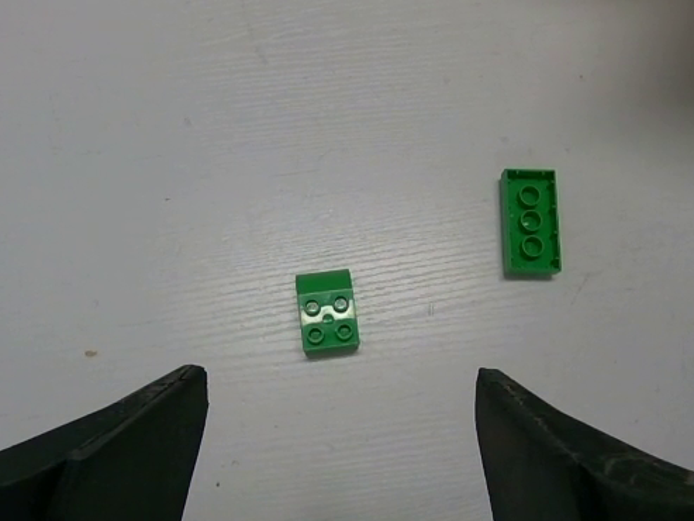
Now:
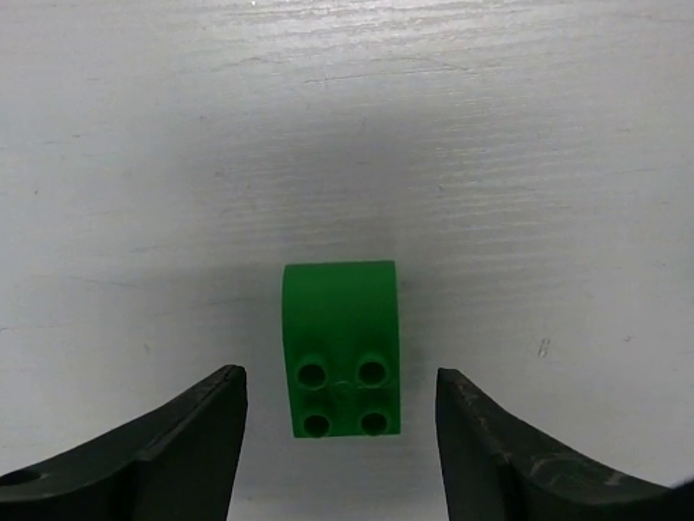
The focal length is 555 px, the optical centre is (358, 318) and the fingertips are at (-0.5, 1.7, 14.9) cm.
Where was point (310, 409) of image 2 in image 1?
[311, 326]
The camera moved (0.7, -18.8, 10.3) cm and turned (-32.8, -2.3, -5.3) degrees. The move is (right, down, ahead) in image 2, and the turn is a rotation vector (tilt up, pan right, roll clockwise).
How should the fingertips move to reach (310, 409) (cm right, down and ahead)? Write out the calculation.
Same point in image 1: (311, 326)
Lens distortion: small
Without the rotation = (311, 326) rotated by (32.8, 2.3, 5.3) degrees = (344, -32)
Parallax in y = -32 - 409 = -441 px
Pixels from centre = -32 - 318 = -350 px
Depth = (focal length * move down - pixels from centre * move ahead) / parallax = (555 * (-18.8) - (-350) * 10.3) / (-441) = (-10434 - (-3605)) / (-441) = -6829 / (-441) = 15.5 cm
Right of the camera = (x - centre x) * depth / focal length = (310 - 358) * 15.5 / 555 = -1.3 cm
Down from the camera = (y - centre y) * depth / focal length = (409 - 318) * 15.5 / 555 = 2.5 cm
Offset = (right, down, depth) - fingertips = (-1.3, 2.5, 15.5) - (-0.5, 1.7, 14.9) = (-0.8, 0.8, 0.6) cm
Would the fingertips close on that exact spot? yes
